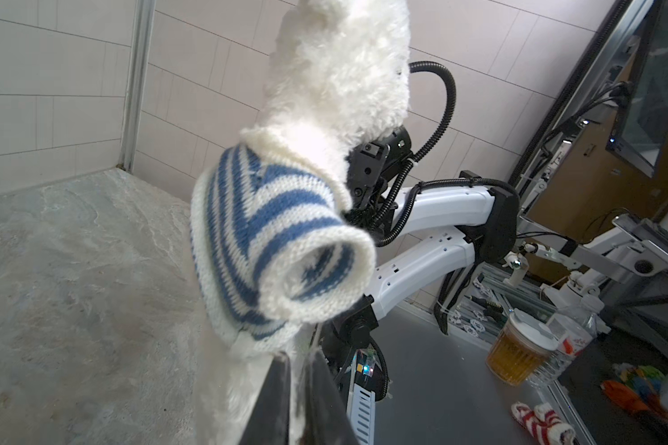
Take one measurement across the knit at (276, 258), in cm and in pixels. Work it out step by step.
Actual size ≈ 9.1 cm
Endpoints: (219, 160), (314, 322)
Size in pixels = √((314 - 219)² + (322 - 160)²) = 188 px
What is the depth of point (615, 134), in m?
0.444
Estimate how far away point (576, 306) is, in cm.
65.8
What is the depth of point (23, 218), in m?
0.606
